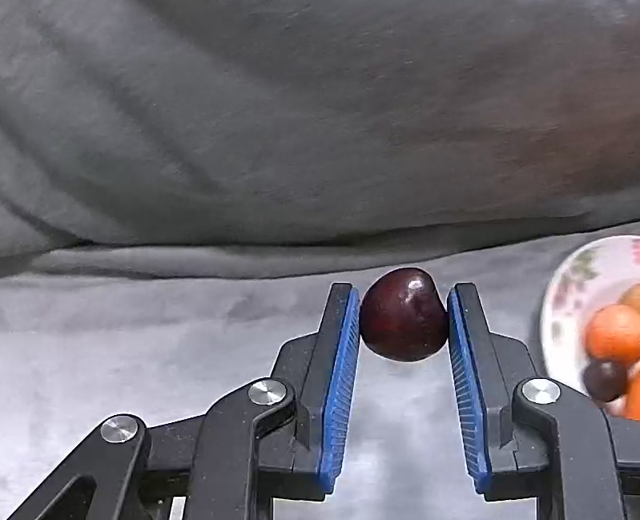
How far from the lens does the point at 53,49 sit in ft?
0.526

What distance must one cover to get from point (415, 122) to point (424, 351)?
120 millimetres

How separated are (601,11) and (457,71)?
0.260 ft

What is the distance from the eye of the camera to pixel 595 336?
0.226 metres

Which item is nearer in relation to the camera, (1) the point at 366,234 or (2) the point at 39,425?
(2) the point at 39,425

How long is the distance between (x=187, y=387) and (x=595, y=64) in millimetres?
249

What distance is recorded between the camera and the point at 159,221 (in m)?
0.241

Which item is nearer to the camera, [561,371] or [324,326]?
[324,326]

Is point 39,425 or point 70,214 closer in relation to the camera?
point 39,425

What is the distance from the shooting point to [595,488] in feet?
0.187

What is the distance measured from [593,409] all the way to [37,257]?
0.267 metres

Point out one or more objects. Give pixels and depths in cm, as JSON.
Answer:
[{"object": "bulky grey blanket-covered mound", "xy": [294, 56], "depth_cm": 17.7}, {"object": "grey plush blanket", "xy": [92, 360], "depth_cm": 22.2}]

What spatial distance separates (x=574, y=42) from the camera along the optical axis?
18.7cm

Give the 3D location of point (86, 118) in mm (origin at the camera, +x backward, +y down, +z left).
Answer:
(-184, -54, 100)

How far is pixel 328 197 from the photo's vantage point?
236 millimetres

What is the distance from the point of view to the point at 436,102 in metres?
0.201

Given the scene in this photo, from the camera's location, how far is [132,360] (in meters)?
0.225

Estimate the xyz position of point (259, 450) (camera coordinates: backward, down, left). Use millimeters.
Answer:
(-79, 32, 11)
